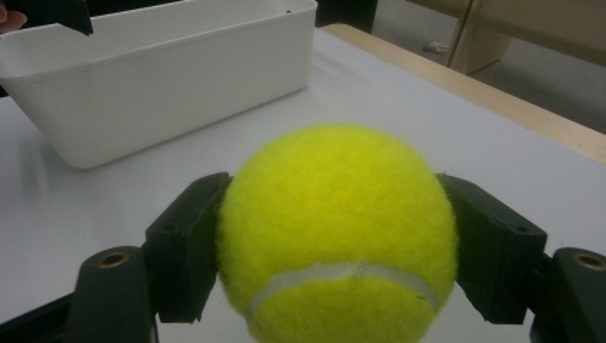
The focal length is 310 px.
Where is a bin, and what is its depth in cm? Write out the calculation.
Pixel: (163, 65)
Edges: (19, 105), (311, 51)
Apparent size = √((311 − 19)² + (105 − 51)²) = 297 px
Actual size ≈ 26.1 cm
Depth = focal length × actual size / apparent size = 310 × 26.1 / 297 = 27.2 cm
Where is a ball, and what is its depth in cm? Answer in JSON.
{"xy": [336, 230], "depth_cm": 6.6}
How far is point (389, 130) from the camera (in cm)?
32.4
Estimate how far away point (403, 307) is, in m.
0.069
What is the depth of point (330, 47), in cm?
46.5
